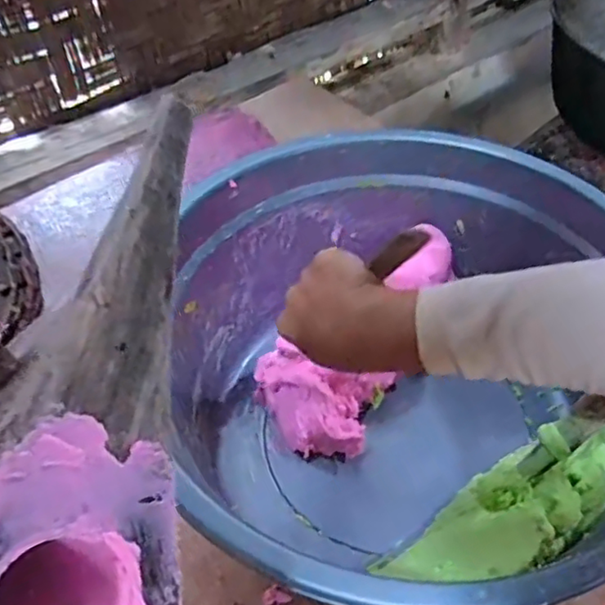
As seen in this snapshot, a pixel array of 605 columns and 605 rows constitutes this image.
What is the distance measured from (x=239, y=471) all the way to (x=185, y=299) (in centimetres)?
15.2

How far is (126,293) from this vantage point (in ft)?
0.60

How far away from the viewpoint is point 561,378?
12.09 inches

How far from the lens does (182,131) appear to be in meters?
0.21

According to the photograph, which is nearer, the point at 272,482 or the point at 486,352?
the point at 486,352

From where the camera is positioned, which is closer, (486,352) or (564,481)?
(486,352)

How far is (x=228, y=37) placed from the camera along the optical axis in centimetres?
99.4

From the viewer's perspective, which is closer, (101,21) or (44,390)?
(44,390)

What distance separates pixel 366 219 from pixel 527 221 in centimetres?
15.6

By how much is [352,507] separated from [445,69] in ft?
3.12

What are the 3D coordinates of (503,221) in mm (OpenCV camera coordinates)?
(190, -76, 562)

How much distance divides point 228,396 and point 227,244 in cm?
14.1

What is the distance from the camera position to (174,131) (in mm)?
210

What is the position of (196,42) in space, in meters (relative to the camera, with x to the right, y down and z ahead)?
(-0.149, -0.377, 0.962)

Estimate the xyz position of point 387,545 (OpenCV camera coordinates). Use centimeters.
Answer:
(7.0, 20.2, 48.4)

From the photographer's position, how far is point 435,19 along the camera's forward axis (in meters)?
1.16

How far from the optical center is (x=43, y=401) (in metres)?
0.16

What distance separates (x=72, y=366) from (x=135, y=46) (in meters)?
0.84

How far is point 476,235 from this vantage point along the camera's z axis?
59.0 cm

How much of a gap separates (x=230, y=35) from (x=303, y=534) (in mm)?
788

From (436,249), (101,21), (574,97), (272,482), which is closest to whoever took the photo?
(272,482)

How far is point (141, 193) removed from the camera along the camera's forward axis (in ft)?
0.64

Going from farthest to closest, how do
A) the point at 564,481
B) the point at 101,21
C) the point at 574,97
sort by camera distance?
the point at 574,97 > the point at 101,21 > the point at 564,481
